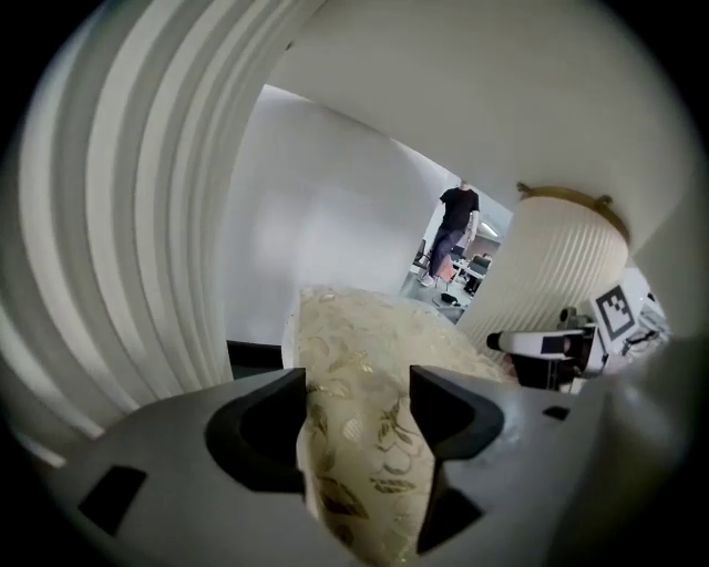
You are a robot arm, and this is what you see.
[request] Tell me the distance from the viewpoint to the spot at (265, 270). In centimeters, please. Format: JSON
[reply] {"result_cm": 41.2}
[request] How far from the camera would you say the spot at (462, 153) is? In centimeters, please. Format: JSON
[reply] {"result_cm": 26.2}
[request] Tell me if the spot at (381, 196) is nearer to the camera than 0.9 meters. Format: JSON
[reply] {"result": true}
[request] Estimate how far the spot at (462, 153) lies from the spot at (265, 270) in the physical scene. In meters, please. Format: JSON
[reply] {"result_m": 0.545}
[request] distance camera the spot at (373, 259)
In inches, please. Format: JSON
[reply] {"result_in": 19.9}
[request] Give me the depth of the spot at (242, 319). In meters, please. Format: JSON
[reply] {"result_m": 0.448}
